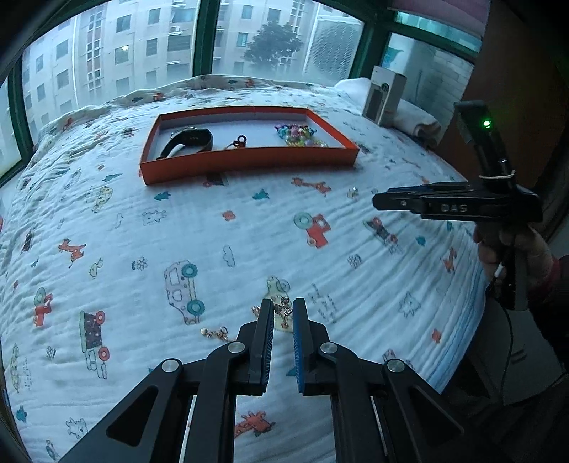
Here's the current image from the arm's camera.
the spot at pixel column 353, row 103 range from camera (centimetres) = 59.9
distant one of the spot at pixel column 162, row 241, the spot at pixel column 432, row 92 = spot at pixel column 432, row 92
the spot at pixel column 429, row 295 z-depth (centimetres) = 17.9
the spot at pixel column 425, row 128 observed depth (centimetres) = 49.0
the spot at pixel column 386, row 299 distance from lens (centimetres) = 17.0
est. distance the spot at pixel column 432, row 92 to the spot at pixel column 353, row 103 (centimetres) = 79.2
